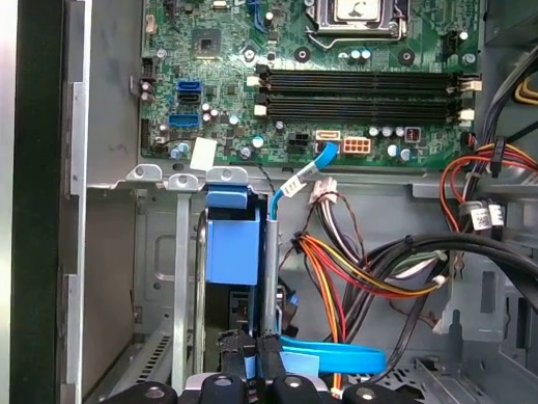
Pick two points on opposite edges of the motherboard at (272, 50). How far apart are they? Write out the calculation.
True size ≈ 25.0 cm
Opposite edges: (142, 47), (478, 55)
Size in pixels = √((478 - 142)² + (55 - 47)²) = 336 px
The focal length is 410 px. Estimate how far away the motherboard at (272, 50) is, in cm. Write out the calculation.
Distance from the camera = focal length · true size / size in pixels = 410 · 25.0 / 336 = 30.5 cm
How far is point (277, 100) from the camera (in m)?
0.30
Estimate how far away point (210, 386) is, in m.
0.11
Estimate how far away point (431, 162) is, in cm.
30.1
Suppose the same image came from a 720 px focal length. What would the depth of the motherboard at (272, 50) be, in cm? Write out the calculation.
Distance from the camera = focal length · true size / size in pixels = 720 · 25.0 / 336 = 53.6 cm
